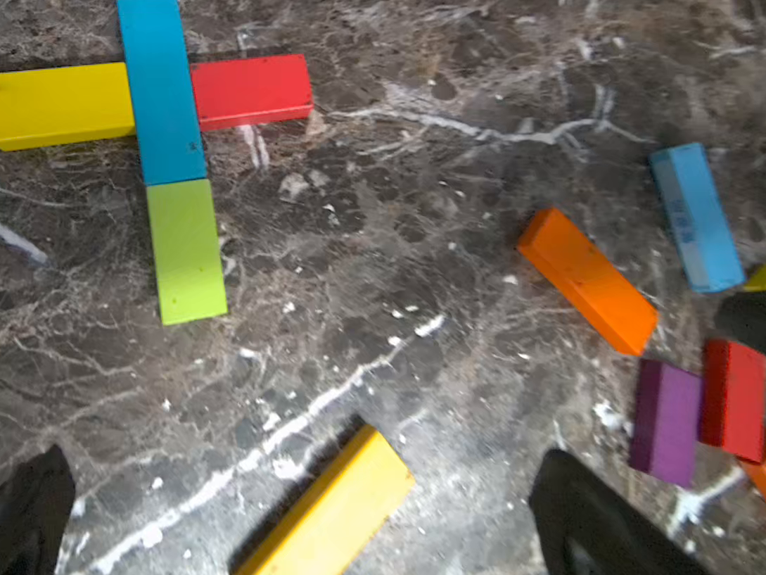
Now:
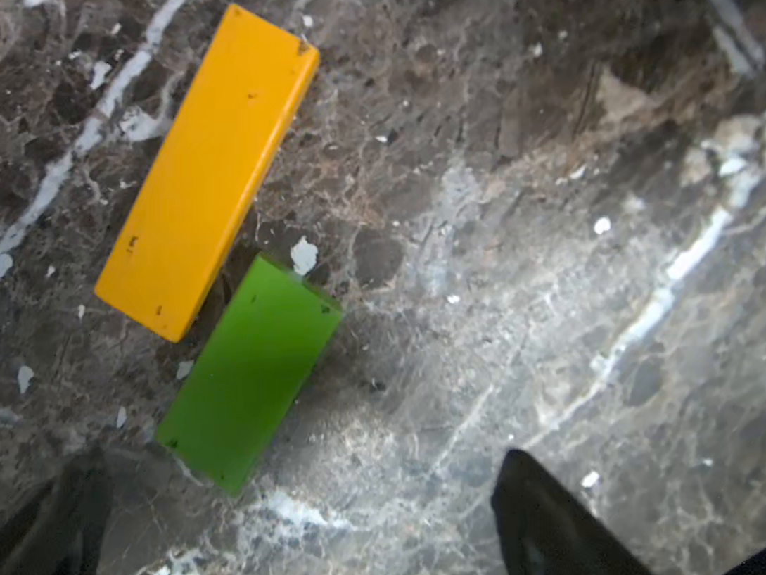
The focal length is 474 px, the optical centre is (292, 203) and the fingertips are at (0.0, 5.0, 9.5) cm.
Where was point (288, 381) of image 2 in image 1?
out of view
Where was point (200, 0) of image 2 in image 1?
[347, 399]
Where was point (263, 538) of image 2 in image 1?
out of view
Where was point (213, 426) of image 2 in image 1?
out of view
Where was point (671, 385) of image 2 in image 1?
out of view
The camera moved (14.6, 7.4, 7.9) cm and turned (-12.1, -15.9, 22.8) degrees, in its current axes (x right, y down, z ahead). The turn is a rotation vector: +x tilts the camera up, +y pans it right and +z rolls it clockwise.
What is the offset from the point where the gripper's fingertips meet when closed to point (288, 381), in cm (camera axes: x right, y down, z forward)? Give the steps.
Same point in image 1: out of view, so can't triangulate
Estimated depth ≈ 13.6 cm
Right of the camera ≈ -0.1 cm
Down from the camera ≈ 4.8 cm
From the fingertips = (right, down, depth) − fingertips = (-0.1, 4.8, 13.6) − (0.0, 5.0, 9.5) = (-0.1, -0.2, 4.1) cm
Between the fingers? no
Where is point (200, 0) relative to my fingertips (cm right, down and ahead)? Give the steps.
Same point in image 1: (347, 399)
Lens distortion: small
With the camera's turn undone = (347, 399) rotated by (12.1, 15.9, -22.8) degrees = (535, 240)
Shift in x = 535 − 200 = 335 px
Pixels from centre = 535 − 292 = 243 px
Depth = (focal length × move right − pixels from centre × move ahead) / shift = (474 × 14.6 − 243 × 7.9) / 335 = (6920.4 − 1919.7) / 335 = 5000.7 / 335 = 14.9 cm
Right of the camera ≈ -2.9 cm
Down from the camera ≈ -6.0 cm
From the fingertips = (right, down, depth) − fingertips = (-2.9, -6.0, 14.9) − (0.0, 5.0, 9.5) = (-2.9, -11.0, 5.4) cm
Between the fingers? no
